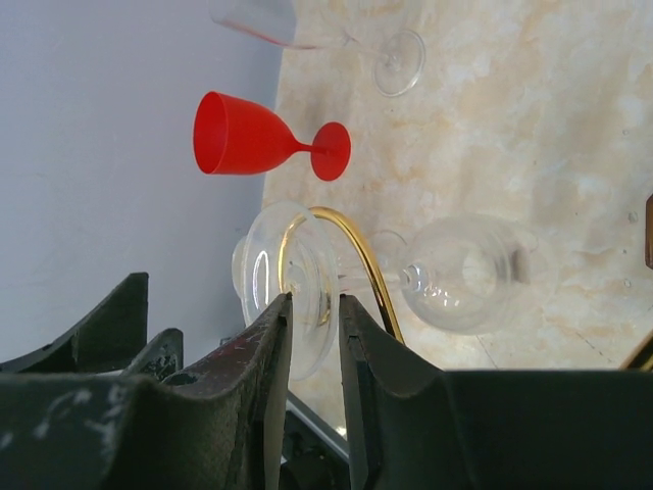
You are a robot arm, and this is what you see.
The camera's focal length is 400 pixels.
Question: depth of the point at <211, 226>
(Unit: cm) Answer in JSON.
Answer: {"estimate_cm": 66.2}

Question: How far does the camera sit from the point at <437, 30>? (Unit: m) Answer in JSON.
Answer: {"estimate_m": 0.396}

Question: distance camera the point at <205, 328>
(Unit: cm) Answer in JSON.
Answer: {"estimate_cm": 71.3}

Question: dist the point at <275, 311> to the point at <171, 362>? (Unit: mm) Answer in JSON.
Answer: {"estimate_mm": 125}

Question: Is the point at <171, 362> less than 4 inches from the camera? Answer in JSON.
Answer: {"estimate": false}

